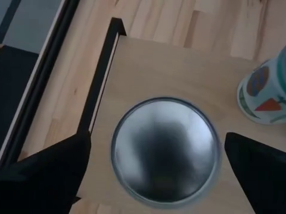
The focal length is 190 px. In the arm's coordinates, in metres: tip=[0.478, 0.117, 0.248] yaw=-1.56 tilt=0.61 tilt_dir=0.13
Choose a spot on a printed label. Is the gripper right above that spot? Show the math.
Printed label: at (269, 106)
Where the gripper would land: (162, 144)
Offset right in the picture ≈ 0.091 m
Offset up in the picture ≈ 0.034 m
Picture right, in the arm's axes = (cos(yaw), sin(yaw)) = (cos(-1.56), sin(-1.56)) = (0.011, -1.000)
Picture up, in the arm's axes = (-sin(yaw), cos(yaw)) = (1.000, 0.011)
Move = offset right × picture right + offset up × picture up = 0.091 × (0.011, -1.000) + 0.034 × (1.000, 0.011) = (0.035, -0.091) m
Goal = tip + move = (0.478, 0.117) + (0.035, -0.091) = (0.513, 0.026) m
Distance to move = √(0.035² + (-0.091)²) = 0.097 m
Lined up (within 0.02 m)? 0.097 ≥ 0.02, so no
